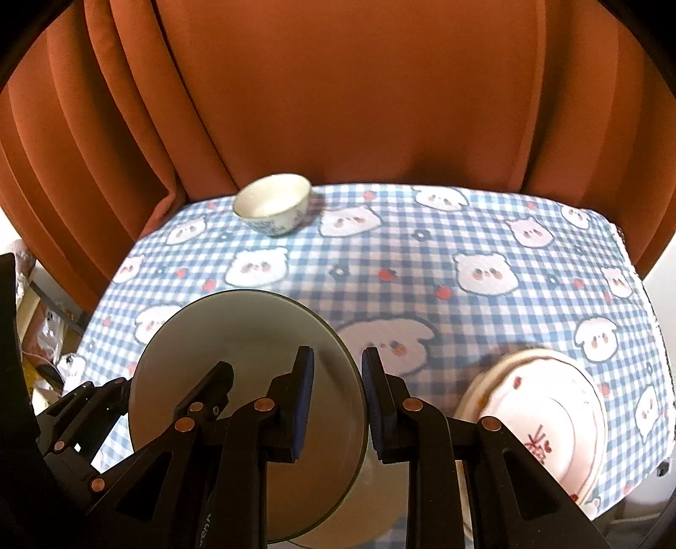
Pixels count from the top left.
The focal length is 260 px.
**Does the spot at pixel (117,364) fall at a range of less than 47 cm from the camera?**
Yes.

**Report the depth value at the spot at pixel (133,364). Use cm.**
29.1 cm.

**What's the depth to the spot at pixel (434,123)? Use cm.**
35.0 cm.

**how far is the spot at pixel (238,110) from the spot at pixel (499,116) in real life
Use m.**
0.449 m.

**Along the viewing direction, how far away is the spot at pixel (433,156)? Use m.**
0.403 m.

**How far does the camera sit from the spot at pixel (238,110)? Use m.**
0.353 m.

